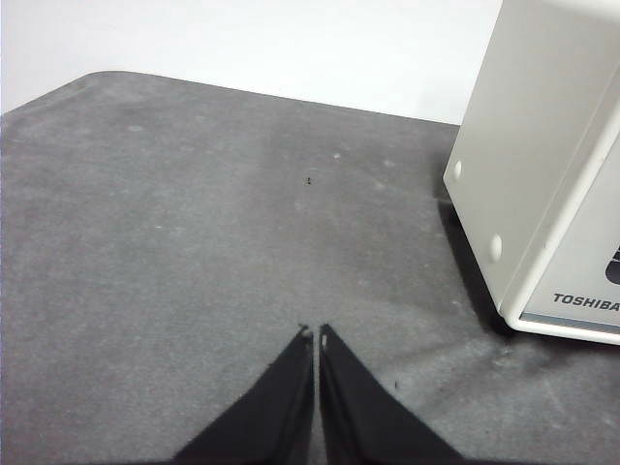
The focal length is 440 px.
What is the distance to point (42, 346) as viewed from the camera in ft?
0.81

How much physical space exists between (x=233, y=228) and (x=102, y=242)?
3.93 inches

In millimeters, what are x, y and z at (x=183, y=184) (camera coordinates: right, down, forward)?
(-128, -46, 421)

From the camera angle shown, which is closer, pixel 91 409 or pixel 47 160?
pixel 91 409

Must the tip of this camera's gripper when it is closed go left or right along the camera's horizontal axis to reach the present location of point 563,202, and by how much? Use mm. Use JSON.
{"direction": "right", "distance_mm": 126}

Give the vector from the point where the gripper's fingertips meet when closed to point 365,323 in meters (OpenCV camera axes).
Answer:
(0.032, 0.032, 0.175)

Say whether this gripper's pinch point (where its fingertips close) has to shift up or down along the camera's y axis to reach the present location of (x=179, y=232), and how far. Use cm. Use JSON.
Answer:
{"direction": "up", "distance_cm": 3.0}

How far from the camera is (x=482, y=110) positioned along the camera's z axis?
1.170ft

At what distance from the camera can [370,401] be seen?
0.08m

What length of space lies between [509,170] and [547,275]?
77mm

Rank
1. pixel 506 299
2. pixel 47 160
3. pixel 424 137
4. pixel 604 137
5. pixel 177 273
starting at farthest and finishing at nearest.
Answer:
pixel 424 137 → pixel 47 160 → pixel 177 273 → pixel 506 299 → pixel 604 137

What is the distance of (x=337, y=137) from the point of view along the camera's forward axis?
58.8cm

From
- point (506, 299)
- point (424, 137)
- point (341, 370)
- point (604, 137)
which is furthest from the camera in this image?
point (424, 137)

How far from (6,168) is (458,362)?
41.8 centimetres

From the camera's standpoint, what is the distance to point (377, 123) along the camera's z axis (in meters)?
0.66

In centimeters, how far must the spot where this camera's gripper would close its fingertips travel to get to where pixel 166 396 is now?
14.6

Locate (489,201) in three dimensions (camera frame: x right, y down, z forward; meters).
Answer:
(0.124, -0.023, 0.318)

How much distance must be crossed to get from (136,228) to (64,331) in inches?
4.46

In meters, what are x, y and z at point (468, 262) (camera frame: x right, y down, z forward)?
(0.129, 0.025, 0.377)

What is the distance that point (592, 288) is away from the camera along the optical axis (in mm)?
257

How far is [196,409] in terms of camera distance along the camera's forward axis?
0.23m

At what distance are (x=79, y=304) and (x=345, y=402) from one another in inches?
9.83

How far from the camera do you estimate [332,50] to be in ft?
2.15

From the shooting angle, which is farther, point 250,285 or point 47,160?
point 47,160

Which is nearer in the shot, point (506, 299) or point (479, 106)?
point (506, 299)

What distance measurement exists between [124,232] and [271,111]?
13.79 inches

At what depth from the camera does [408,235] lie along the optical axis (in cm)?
40.1
